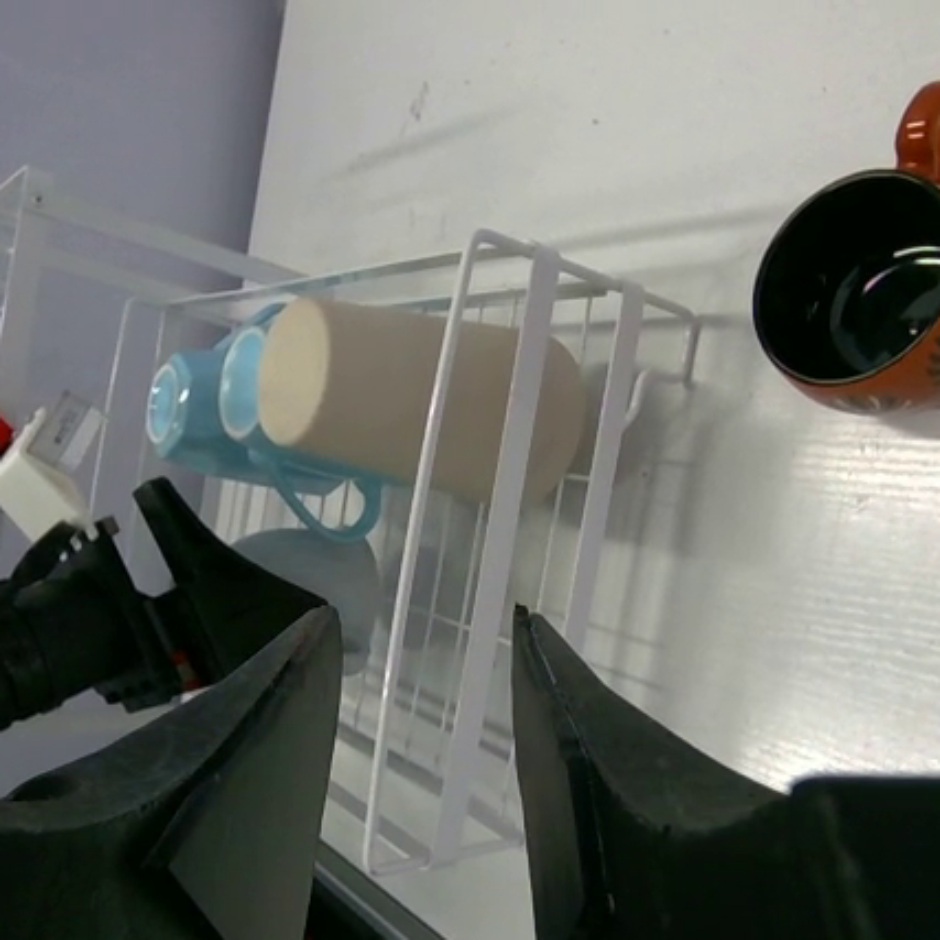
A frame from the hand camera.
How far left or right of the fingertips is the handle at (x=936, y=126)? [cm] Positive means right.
+16.0
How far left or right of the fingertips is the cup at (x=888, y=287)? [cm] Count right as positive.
+16.6
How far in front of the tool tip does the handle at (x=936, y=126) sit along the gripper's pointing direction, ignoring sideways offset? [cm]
19.6
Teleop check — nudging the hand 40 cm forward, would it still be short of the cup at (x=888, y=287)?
no
